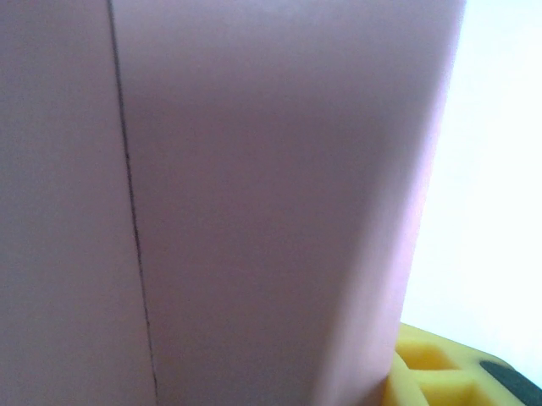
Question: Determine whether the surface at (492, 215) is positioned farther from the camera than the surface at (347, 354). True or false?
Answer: True.

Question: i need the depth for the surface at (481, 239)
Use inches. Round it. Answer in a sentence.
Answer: Looking through the camera, the surface at (481, 239) is about 6 inches away.

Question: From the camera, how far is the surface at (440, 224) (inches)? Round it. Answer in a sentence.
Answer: Seen from the camera, the surface at (440, 224) lies at a depth of 6 inches.

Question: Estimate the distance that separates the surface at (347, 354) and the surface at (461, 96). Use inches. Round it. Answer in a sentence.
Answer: Between the surface at (347, 354) and the surface at (461, 96), the distance is 6 inches.

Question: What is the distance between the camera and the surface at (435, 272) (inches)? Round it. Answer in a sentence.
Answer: The z-distance from the camera to the surface at (435, 272) is 7 inches.

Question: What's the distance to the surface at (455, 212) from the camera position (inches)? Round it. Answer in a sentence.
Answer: The camera is separated from the surface at (455, 212) by 6 inches.

